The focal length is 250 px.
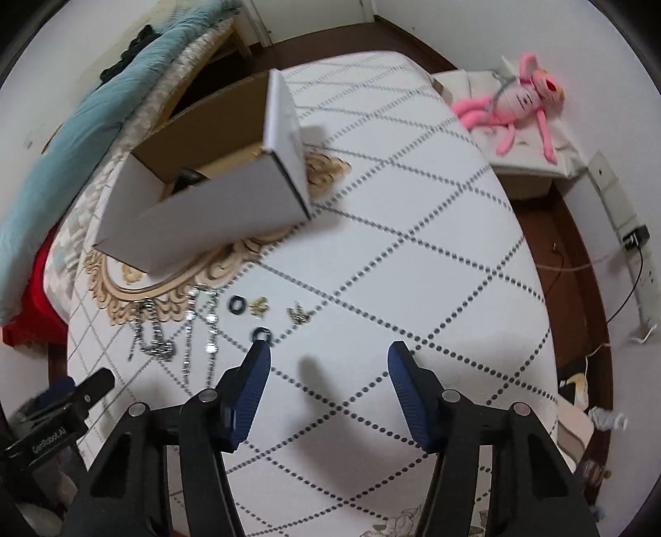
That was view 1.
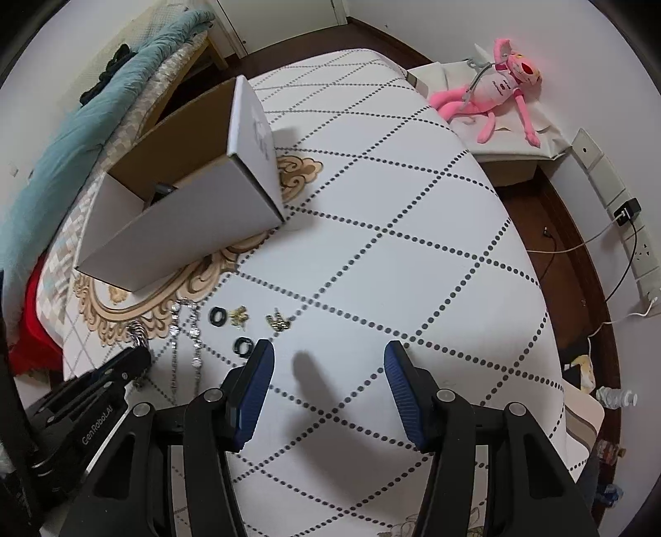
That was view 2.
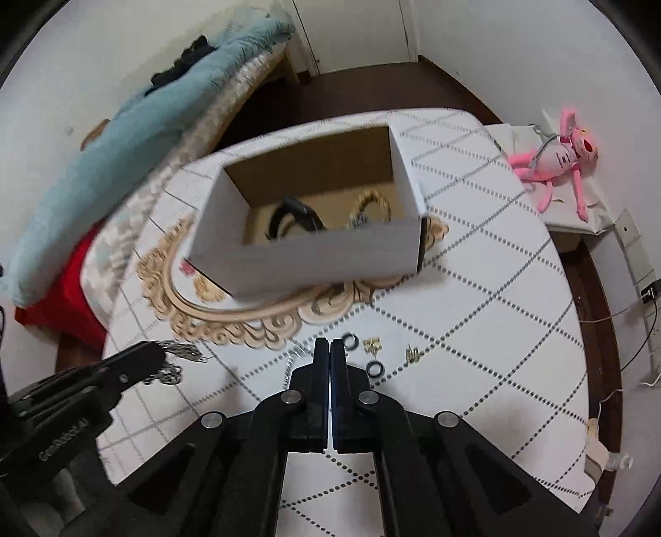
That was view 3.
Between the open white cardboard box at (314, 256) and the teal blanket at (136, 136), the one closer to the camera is the open white cardboard box.
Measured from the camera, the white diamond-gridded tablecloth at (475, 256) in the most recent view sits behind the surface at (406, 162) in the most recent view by 29 mm.
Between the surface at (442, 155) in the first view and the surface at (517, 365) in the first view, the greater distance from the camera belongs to the surface at (442, 155) in the first view.
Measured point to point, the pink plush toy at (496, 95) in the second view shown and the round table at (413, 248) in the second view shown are 626 mm apart.
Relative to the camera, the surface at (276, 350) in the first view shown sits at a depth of 155 mm.
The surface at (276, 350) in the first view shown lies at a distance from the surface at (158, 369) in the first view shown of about 116 mm.
